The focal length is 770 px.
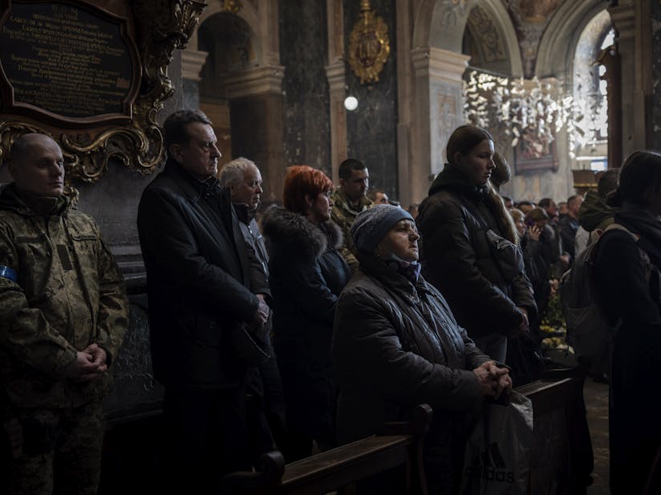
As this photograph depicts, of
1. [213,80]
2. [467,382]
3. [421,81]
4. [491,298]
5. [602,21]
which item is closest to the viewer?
[467,382]

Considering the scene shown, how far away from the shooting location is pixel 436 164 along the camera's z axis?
12733 mm

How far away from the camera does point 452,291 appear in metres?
3.59

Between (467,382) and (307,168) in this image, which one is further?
(307,168)

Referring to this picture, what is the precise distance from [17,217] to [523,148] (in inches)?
677

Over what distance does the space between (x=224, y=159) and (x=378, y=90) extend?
3768 millimetres

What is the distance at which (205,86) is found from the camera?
15931 millimetres

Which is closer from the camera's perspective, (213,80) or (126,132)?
(126,132)

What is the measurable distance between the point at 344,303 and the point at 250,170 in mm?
1583

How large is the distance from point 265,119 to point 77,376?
455 inches

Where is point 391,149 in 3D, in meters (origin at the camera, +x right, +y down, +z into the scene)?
(1.02, -1.65, 13.04)

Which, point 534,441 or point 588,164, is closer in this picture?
point 534,441

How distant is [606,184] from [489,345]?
1996 mm

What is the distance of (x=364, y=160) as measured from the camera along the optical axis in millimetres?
13422

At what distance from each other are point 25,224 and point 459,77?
1144 centimetres

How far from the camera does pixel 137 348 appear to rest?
369 centimetres

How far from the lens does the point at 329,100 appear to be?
13.8 metres

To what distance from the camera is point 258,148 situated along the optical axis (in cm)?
1416

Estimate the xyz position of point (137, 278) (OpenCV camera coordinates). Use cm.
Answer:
(-92, 15, 368)

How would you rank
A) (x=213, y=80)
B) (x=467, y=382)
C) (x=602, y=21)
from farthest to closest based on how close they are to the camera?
(x=602, y=21) > (x=213, y=80) > (x=467, y=382)

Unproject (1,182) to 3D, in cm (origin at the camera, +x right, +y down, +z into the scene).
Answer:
(-147, -29, 344)

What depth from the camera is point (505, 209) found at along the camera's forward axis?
3847 millimetres

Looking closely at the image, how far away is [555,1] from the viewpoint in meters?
18.2
